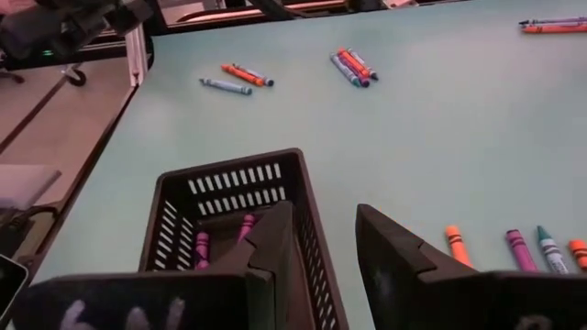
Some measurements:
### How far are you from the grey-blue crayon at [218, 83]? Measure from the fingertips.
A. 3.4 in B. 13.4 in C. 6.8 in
B.

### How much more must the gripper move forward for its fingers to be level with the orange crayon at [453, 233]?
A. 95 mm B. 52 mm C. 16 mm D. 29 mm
A.

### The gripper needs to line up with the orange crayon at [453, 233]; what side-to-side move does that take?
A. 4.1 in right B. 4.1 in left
A.

